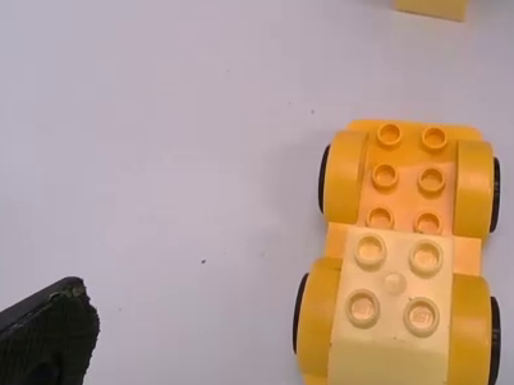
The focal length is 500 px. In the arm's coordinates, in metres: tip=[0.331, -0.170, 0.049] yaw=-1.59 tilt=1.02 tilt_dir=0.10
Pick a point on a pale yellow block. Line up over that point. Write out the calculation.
Pale yellow block: pixel (391, 371)
Going straight down, the gripper lands at: (368, 343)
Offset right in the picture ≈ 0.005 m
Offset up in the picture ≈ -0.007 m
Picture right, in the arm's axes = (cos(yaw), sin(yaw)) = (cos(-1.59), sin(-1.59)) = (-0.019, -1.000)
Picture up, in the arm's axes = (-sin(yaw), cos(yaw)) = (1.000, -0.019)
Move = offset right × picture right + offset up × picture up = 0.005 × (-0.019, -1.000) + (-0.007) × (1.000, -0.019) = (-0.007, -0.005) m
New position = tip + move = (0.331, -0.170) + (-0.007, -0.005) = (0.324, -0.175) m
Distance to move = √((-0.007)² + (-0.005)²) = 0.009 m
Lined up before the move (within 0.02 m)? 0.009 < 0.02, so yes
